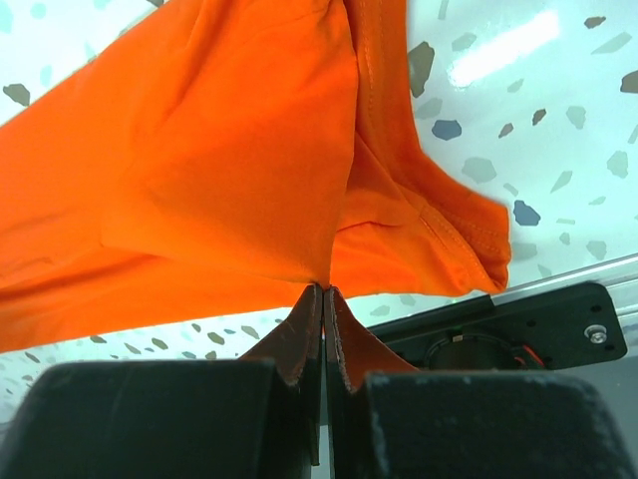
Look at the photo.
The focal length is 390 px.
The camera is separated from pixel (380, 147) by 22 cm.
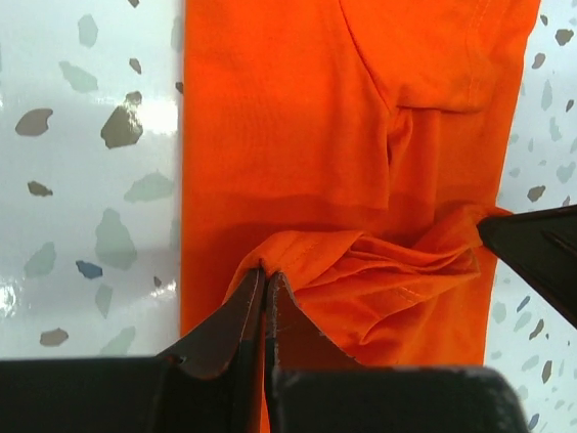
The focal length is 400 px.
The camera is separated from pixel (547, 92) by 27 cm.
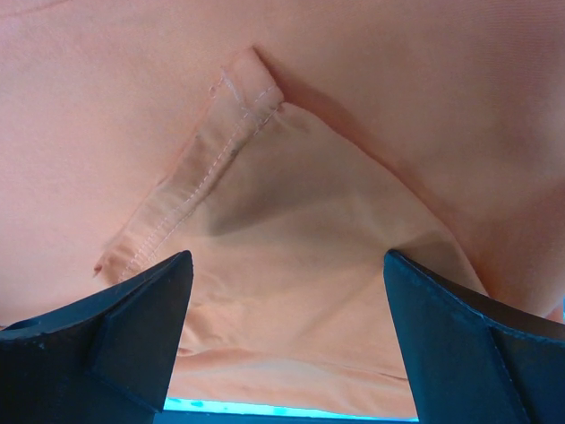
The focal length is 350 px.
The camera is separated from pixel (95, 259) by 20 cm.
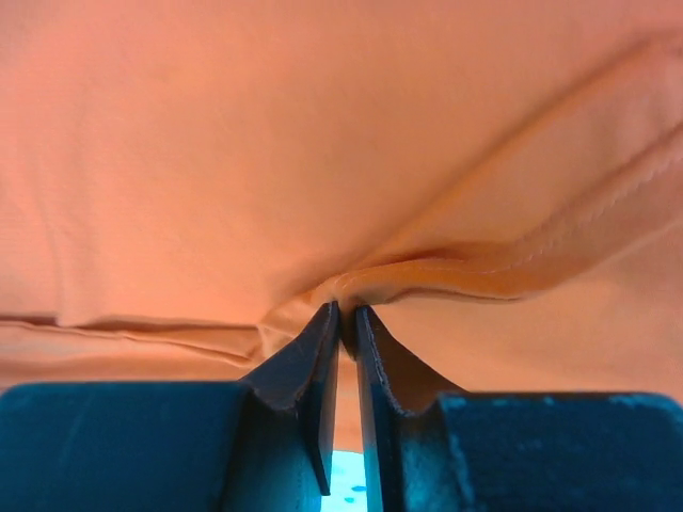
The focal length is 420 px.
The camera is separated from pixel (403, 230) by 15 cm.
